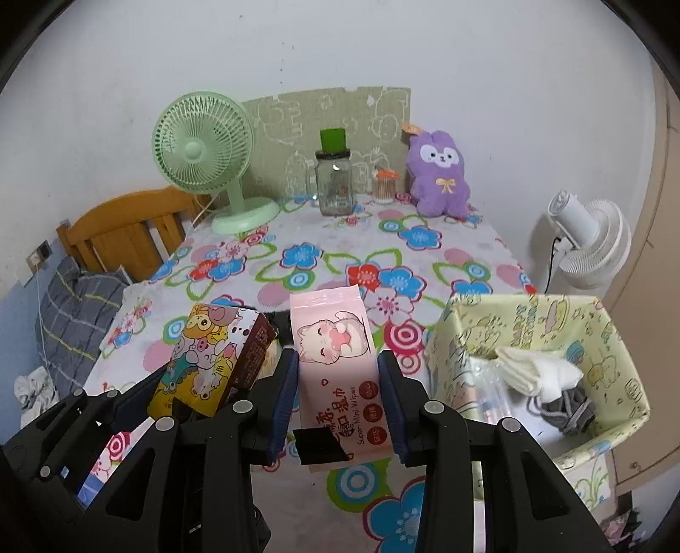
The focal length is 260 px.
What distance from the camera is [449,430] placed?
0.212 feet

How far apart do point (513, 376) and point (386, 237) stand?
0.342 metres

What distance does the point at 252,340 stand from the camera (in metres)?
0.117

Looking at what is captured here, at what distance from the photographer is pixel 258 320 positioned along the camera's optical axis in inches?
4.74

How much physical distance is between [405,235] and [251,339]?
40.8 centimetres

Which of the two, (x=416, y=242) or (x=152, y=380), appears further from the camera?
(x=416, y=242)

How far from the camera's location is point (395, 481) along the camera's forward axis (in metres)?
0.177

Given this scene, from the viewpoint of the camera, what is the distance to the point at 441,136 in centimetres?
50.2

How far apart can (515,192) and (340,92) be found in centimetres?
54.7

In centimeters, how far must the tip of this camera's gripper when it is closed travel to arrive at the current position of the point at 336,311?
2.7

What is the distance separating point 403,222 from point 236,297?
0.349 meters

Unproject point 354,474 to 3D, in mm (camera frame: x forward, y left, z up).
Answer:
(186, -14, -158)

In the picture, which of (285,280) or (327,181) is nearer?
(285,280)

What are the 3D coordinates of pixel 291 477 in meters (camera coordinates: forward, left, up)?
(0.187, 0.041, -0.163)

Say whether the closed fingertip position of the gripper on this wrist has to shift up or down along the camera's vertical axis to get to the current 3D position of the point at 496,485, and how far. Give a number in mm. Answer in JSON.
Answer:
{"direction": "down", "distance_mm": 19}

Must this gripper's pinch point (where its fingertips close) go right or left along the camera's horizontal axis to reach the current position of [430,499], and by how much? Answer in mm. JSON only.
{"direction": "right", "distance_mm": 20}

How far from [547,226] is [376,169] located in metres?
0.598

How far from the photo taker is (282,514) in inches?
6.26

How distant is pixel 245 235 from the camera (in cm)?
52.3

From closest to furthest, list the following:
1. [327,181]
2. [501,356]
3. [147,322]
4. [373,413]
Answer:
[373,413], [501,356], [147,322], [327,181]

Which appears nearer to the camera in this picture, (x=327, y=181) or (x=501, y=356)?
(x=501, y=356)

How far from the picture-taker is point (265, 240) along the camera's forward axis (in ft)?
1.623

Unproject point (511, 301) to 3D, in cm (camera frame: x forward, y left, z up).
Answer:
(19.2, -15.2, -0.9)

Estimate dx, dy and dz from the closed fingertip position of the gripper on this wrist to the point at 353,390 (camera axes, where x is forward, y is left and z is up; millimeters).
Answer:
(-19, -6, -7)

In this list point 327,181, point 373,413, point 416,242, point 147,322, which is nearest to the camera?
point 373,413

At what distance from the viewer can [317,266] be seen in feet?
1.353

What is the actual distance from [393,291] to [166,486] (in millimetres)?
341
